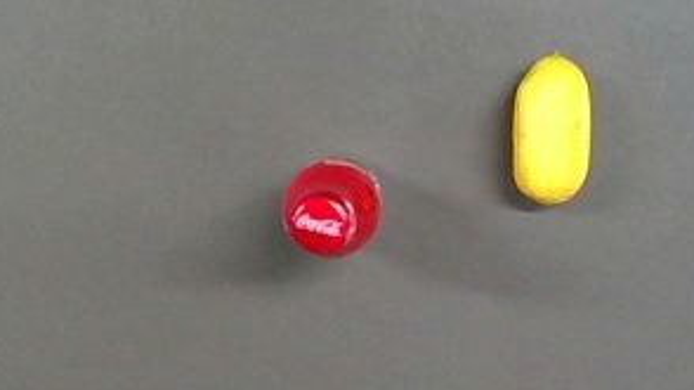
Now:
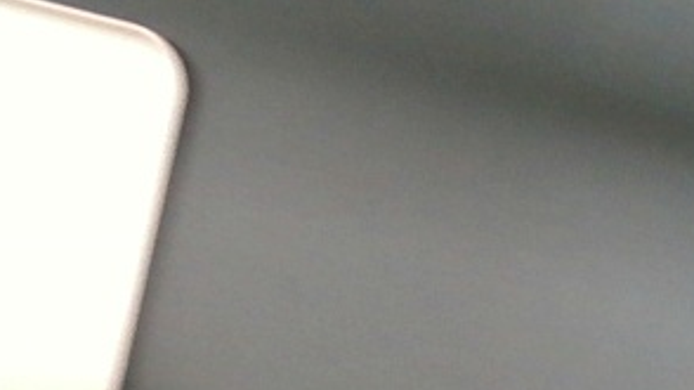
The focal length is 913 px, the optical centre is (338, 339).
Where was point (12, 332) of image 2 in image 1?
out of view
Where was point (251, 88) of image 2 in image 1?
out of view
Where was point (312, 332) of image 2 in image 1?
out of view
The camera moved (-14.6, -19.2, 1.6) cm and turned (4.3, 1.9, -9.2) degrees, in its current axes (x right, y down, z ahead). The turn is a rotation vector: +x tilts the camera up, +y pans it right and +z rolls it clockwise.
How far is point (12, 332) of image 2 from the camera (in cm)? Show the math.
In image 1: out of view, so can't triangulate
Depth by eye ~ 55.5 cm
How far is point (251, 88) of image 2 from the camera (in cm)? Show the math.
In image 1: out of view, so can't triangulate
Depth by eye ~ 53.3 cm
